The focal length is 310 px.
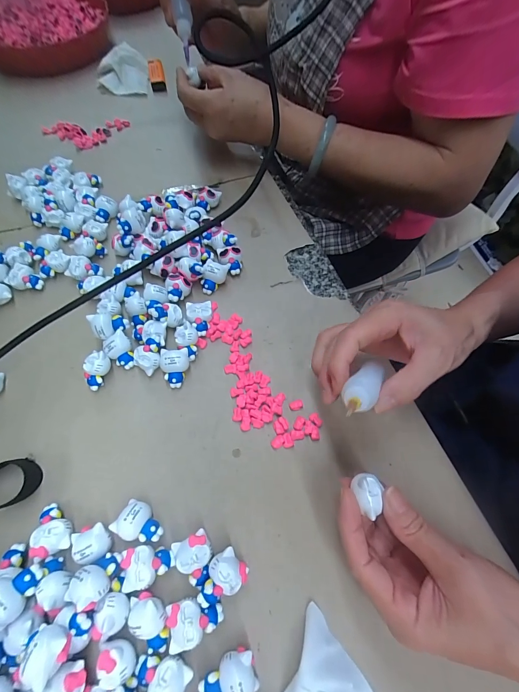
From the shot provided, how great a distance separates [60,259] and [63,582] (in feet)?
0.96

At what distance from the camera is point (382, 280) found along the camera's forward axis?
2.073 feet

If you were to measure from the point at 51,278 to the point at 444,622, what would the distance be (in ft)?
1.42

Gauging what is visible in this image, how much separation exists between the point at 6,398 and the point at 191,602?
0.772 feet

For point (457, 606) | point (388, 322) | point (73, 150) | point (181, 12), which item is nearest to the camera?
point (457, 606)

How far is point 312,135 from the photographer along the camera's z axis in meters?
0.38

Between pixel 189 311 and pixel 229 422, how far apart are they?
115 mm

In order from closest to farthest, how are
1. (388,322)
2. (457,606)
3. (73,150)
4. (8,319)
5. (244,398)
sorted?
(457,606) → (388,322) → (244,398) → (8,319) → (73,150)

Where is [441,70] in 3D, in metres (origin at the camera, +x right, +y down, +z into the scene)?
(0.171, -0.257, 0.301)

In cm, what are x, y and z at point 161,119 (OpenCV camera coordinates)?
(-14.9, -34.3, 48.8)

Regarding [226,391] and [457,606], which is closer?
[457,606]

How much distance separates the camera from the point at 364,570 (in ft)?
0.59

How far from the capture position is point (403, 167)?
361 mm

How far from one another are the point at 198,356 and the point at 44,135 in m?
0.44

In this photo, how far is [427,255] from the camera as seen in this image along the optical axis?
0.65 meters

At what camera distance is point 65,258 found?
34.2cm

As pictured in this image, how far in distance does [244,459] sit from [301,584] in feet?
0.32

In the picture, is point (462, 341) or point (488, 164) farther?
point (488, 164)

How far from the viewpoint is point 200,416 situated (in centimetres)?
27.8

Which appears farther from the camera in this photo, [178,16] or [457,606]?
[178,16]

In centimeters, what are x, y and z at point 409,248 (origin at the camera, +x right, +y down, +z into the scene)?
(26.1, -17.0, 55.2)

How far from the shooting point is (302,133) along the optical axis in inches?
14.71

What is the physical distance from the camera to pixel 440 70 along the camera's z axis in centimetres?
30.2
